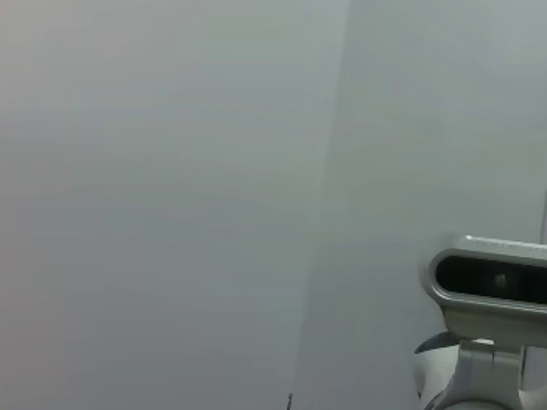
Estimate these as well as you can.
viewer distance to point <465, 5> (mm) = 950
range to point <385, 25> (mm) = 939
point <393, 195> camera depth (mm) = 924
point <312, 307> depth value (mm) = 907
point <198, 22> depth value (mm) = 917
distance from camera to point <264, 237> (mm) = 908
